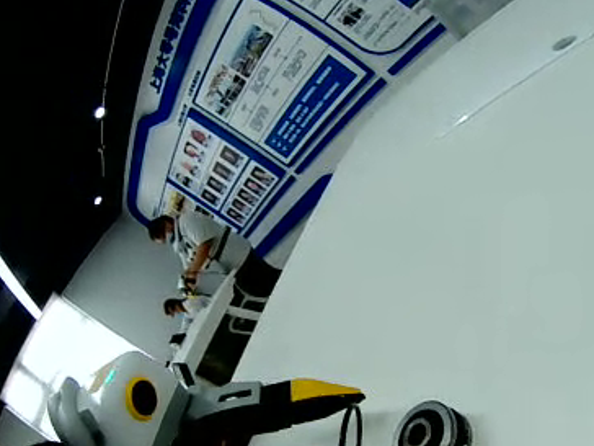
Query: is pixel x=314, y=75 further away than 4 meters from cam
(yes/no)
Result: no
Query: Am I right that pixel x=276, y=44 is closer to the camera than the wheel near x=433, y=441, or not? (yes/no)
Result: no
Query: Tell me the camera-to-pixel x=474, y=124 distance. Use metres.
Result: Looks like 0.39 meters.
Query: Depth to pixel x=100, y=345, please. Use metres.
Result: Around 3.86 meters.
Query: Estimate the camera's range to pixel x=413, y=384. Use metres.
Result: That's 0.20 meters.
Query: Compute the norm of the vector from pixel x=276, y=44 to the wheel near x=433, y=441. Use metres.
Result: About 2.49 meters apart.
